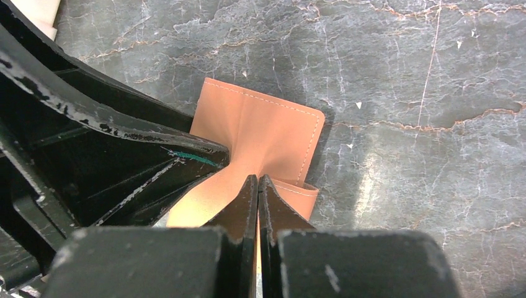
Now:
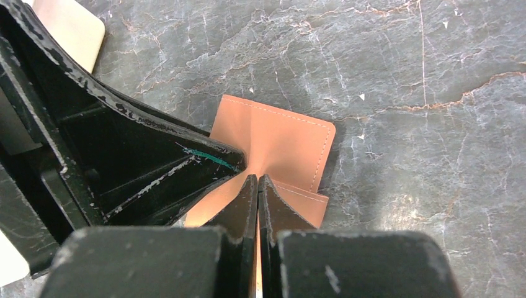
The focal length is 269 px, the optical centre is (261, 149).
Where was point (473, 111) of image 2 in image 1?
[460, 141]
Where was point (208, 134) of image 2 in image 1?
[191, 119]
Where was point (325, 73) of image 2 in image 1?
[326, 71]
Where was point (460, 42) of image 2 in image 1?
[467, 67]
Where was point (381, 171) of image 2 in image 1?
[361, 181]
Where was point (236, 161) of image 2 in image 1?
[221, 159]
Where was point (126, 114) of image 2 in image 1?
[110, 133]
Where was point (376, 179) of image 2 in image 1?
[355, 188]
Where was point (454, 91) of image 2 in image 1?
[448, 117]
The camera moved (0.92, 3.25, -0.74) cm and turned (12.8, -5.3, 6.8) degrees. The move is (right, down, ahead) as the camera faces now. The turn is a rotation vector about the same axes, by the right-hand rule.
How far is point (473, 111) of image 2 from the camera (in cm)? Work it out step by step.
In image 1: (460, 141)
Lens distortion: small
Without the rotation = (460, 141) rotated by (-12.8, 5.3, -6.8) degrees = (505, 176)
Disparity in y = 176 − 111 = 65 px
Pixels from centre = 176 − 149 = 27 px
Depth = (focal length × move down − pixels from centre × move ahead) ÷ disparity = (269 × 3.25 − 27 × (-0.74)) ÷ 65 = (874.25 − (-19.98)) ÷ 65 = 894.23 ÷ 65 = 13.8 cm
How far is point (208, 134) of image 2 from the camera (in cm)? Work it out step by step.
In image 1: (191, 119)
Lens distortion: small
Without the rotation = (191, 119) rotated by (-12.8, 5.3, -6.8) degrees = (217, 186)
Disparity in y = 186 − 134 = 52 px
Pixels from centre = 186 − 149 = 37 px
Depth = (focal length × move down − pixels from centre × move ahead) ÷ disparity = (269 × 3.25 − 37 × (-0.74)) ÷ 52 = (874.25 − (-27.38)) ÷ 52 = 901.63 ÷ 52 = 17.3 cm
